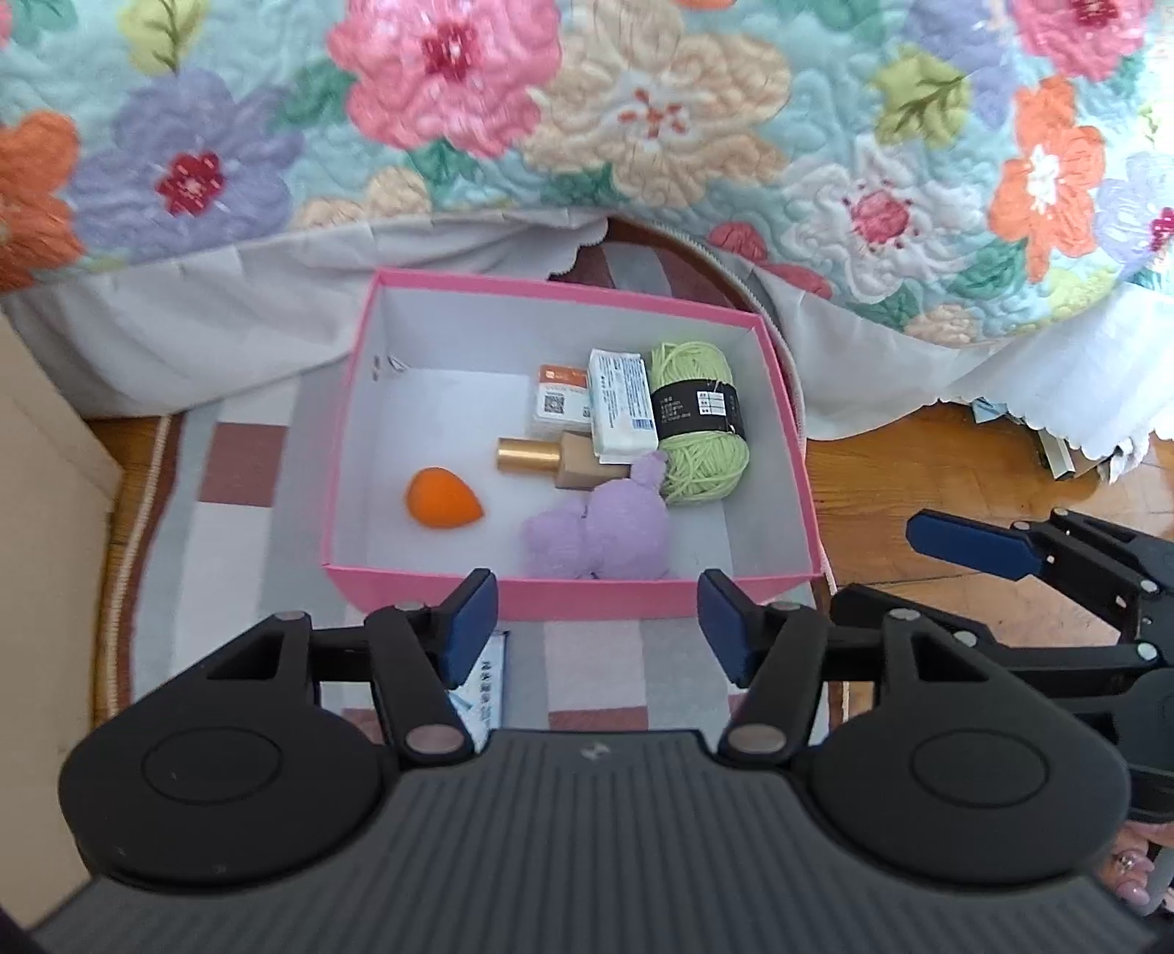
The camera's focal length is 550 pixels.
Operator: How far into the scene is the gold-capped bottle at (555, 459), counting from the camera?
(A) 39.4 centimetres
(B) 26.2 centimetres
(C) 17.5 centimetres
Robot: A
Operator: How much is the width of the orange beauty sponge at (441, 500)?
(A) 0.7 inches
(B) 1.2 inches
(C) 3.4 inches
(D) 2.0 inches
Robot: D
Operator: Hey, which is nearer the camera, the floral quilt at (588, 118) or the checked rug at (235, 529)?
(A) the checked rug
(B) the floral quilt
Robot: B
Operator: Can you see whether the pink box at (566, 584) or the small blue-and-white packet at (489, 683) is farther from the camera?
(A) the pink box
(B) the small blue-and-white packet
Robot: B
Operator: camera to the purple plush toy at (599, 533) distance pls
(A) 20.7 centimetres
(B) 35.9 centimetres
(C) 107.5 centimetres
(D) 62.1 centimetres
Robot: B
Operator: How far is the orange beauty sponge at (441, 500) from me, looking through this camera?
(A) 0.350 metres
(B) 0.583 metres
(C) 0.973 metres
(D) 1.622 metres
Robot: A
